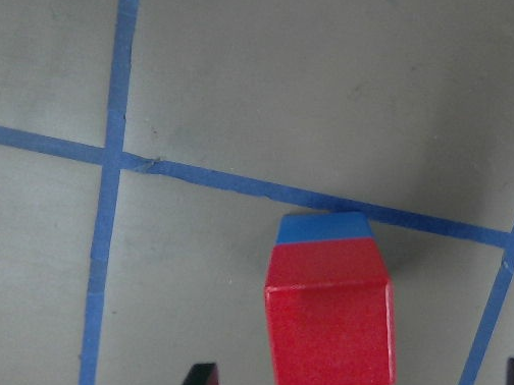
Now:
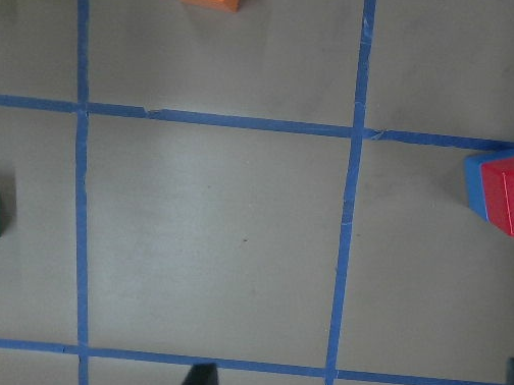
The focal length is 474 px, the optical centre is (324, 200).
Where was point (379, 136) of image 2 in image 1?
[148, 168]
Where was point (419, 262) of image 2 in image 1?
[208, 359]
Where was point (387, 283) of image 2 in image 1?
[158, 384]
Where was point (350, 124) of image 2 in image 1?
[100, 143]
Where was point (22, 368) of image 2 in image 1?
out of view
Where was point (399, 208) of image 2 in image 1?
[178, 279]
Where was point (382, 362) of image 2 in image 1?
out of view
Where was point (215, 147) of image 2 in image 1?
out of view
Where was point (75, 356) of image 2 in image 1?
out of view
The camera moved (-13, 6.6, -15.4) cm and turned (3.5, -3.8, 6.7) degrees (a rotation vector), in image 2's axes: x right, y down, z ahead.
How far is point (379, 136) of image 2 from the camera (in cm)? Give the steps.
In image 1: (148, 168)
Lens distortion: small
Corrected for the turn = (148, 168) rotated by (-3.5, 3.8, -6.7) degrees = (182, 216)
Parallax in x = 182 - 379 = -197 px
Pixels from centre = 182 - 324 = -142 px
Depth = (focal length × move right - pixels from centre × move ahead) / parallax = (474 × (-13) - (-142) × (-15.4)) / (-197) = (-6162 - 2186.8) / (-197) = -8348.8 / (-197) = 42.4 cm
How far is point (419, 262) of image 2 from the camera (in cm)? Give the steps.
In image 1: (208, 359)
Lens distortion: small
Corrected for the turn = (208, 359) rotated by (-3.5, 3.8, -6.7) degrees = (260, 400)
Parallax in x = 260 - 419 = -159 px
Pixels from centre = 260 - 324 = -64 px
Depth = (focal length × move right - pixels from centre × move ahead) / parallax = (474 × (-13) - (-64) × (-15.4)) / (-159) = (-6162 - 985.6) / (-159) = -7147.6 / (-159) = 45.0 cm
